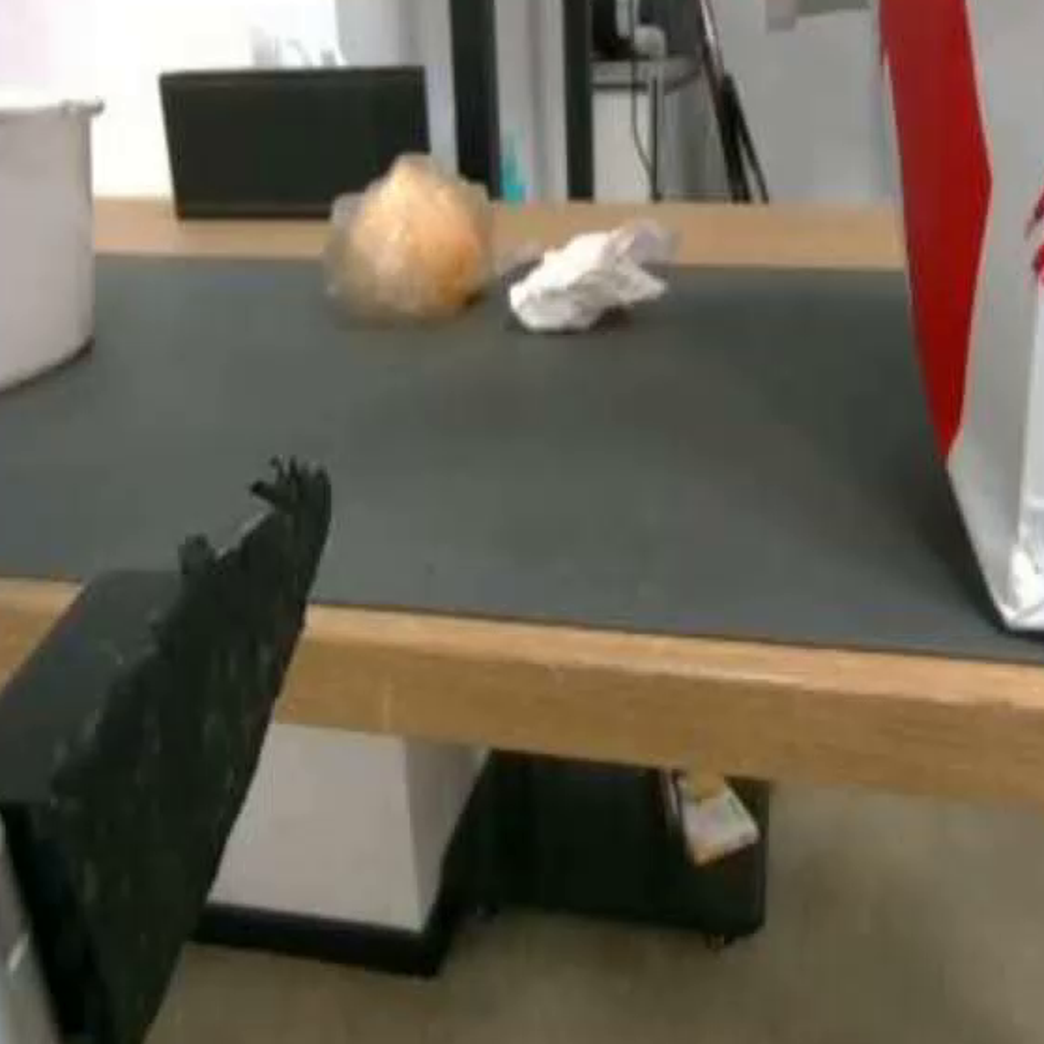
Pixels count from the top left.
(1) Estimate, in the real 3D scene, the distance from the beige knotted bag at 406,261 to the crumpled tissue at 588,283.
Solution: Just about 10.1 centimeters.
(2) How broad is the crumpled tissue at 588,283?
Solution: Something like 4.3 centimeters.
